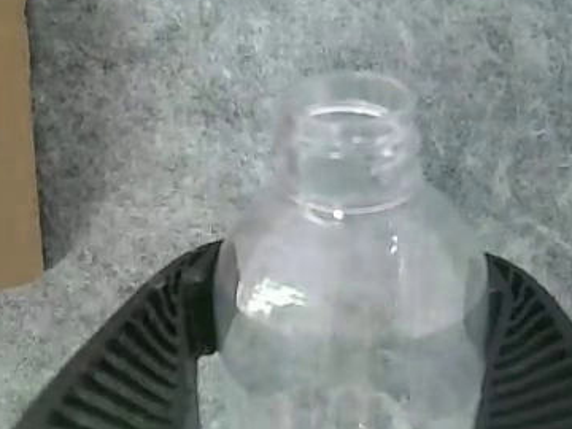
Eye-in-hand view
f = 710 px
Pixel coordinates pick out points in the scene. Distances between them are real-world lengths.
Tell me how far it is between the spot at (518, 366) and the spot at (194, 102). No need to be exact.
12 centimetres.
Which is at a greater distance from the camera, the spot at (40, 3) or the spot at (518, 366)?
The spot at (40, 3).
is the spot at (289, 40) closer than 8 centimetres to the camera
True or false?
False.
From where this photo was taken, how far away is the spot at (194, 102)? No need to be exact.
19 centimetres.
distance camera the spot at (471, 94)
No need to be exact.
18 centimetres.
In this picture, how far from the camera is the spot at (536, 45)? No need to be exact.
18 centimetres.
